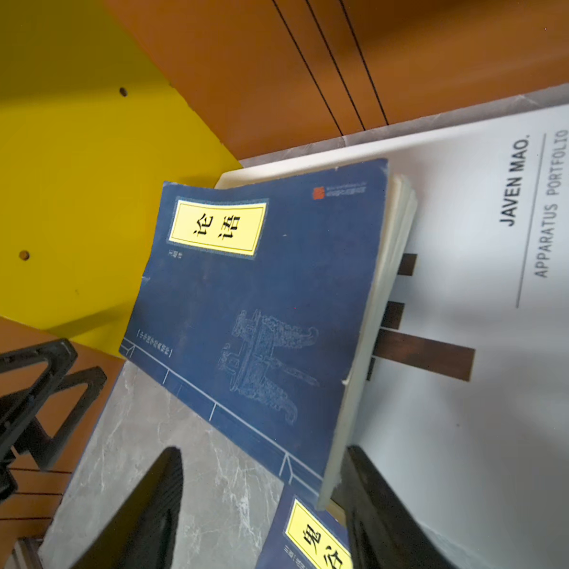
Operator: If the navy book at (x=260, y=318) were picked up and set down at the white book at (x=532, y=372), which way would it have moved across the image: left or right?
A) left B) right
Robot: B
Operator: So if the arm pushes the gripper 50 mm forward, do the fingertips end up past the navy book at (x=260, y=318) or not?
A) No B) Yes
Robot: A
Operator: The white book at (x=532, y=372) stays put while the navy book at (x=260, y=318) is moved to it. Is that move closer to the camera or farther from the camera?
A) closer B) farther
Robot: A
